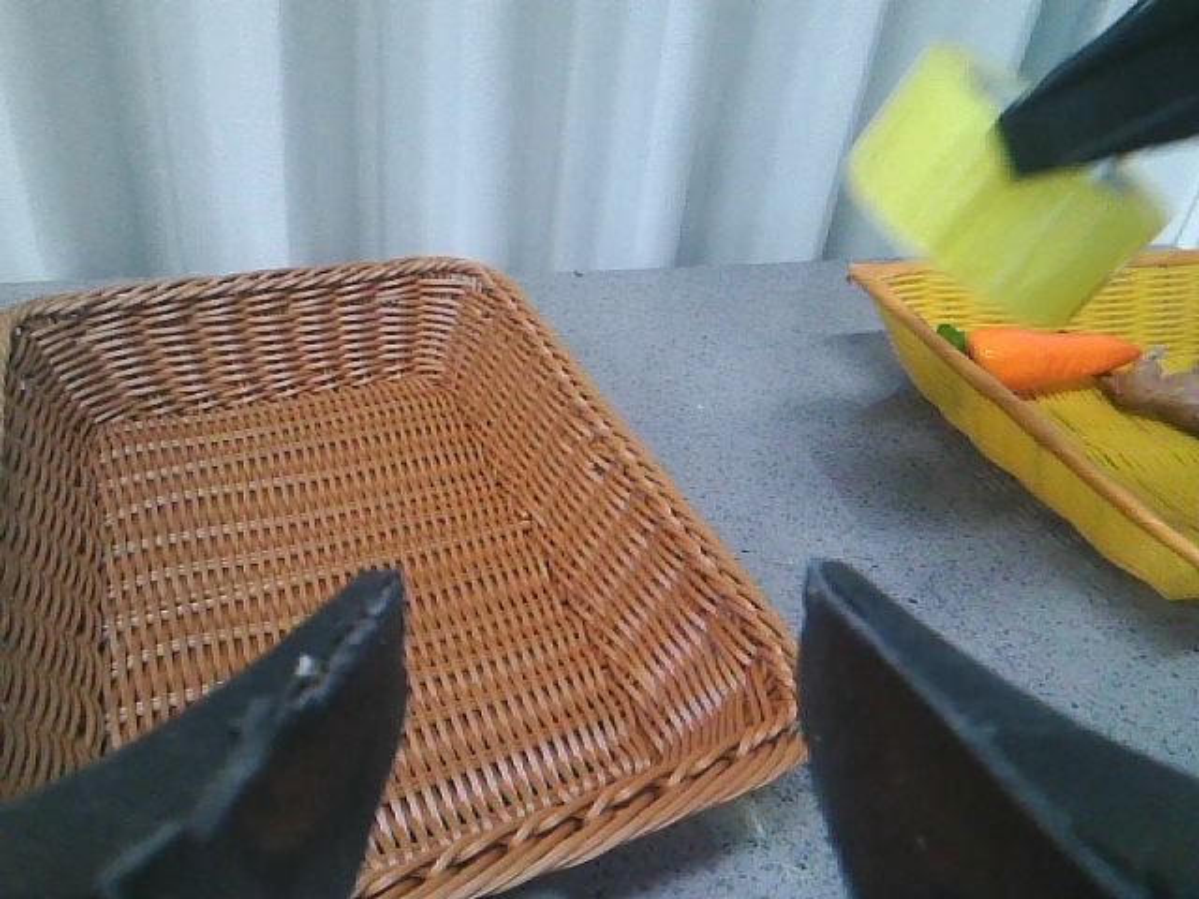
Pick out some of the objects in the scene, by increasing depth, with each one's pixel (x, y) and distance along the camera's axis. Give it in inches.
- brown wicker basket: [190, 469]; 16.1 in
- yellow basket: [1128, 484]; 19.6 in
- orange carrot: [1021, 358]; 20.9 in
- brown ginger root: [1143, 388]; 21.7 in

